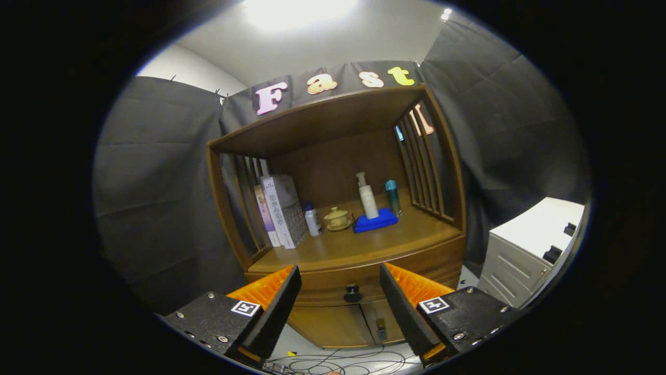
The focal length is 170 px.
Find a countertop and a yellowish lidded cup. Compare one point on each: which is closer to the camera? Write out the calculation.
Countertop: at (359, 242), depth ≈ 42.6 cm
Yellowish lidded cup: at (337, 219), depth ≈ 54.0 cm
Compare the depths: 42.6 < 54.0
Closer: countertop
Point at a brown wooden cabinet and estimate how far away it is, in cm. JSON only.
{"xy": [338, 156], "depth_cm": 64.4}
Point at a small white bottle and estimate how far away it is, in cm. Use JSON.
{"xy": [313, 219], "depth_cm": 53.8}
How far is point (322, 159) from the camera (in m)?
0.650
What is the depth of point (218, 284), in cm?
64.8
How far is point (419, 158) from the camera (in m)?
0.458
